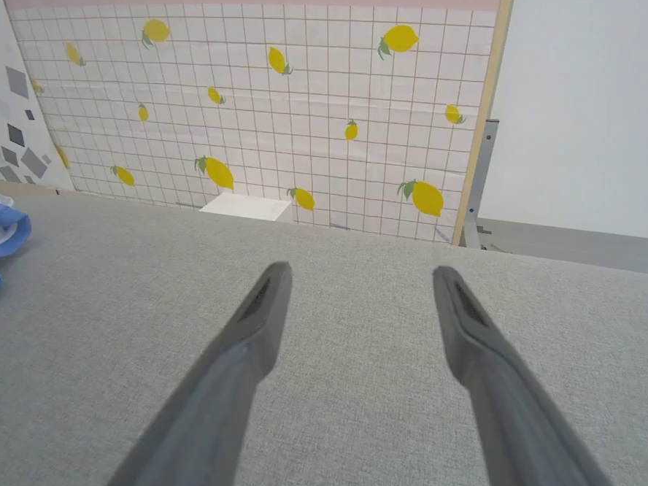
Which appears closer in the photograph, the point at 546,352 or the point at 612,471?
the point at 612,471

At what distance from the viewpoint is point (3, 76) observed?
1.103 meters

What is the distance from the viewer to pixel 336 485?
20.1 centimetres

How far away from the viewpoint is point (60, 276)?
371 millimetres

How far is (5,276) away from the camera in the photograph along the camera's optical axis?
37.4 centimetres

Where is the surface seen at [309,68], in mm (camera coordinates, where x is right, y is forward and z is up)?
(-33, 836, 404)

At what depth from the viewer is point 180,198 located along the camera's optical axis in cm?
114.3

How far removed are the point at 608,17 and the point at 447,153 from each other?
0.474m

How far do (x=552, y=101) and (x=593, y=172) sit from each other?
0.235 meters

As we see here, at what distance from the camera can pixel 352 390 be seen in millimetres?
250

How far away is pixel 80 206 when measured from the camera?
531 mm

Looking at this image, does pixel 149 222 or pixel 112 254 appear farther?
pixel 149 222

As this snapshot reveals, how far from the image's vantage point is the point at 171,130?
3.391ft

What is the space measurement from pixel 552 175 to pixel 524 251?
22.5cm

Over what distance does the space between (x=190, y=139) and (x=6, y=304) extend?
2.563 feet

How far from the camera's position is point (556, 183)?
0.970 meters

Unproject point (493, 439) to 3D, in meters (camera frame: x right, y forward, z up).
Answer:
(0.032, 0.065, -0.037)

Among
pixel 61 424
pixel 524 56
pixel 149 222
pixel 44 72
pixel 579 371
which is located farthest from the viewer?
pixel 44 72

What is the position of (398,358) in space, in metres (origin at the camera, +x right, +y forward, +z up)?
(0.057, 0.272, -0.088)

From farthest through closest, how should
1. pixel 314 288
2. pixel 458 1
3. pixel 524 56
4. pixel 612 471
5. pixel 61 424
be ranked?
pixel 524 56, pixel 458 1, pixel 314 288, pixel 61 424, pixel 612 471

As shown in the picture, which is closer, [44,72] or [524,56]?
[524,56]

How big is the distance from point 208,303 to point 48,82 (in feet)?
3.759

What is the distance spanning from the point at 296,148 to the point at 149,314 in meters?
0.704
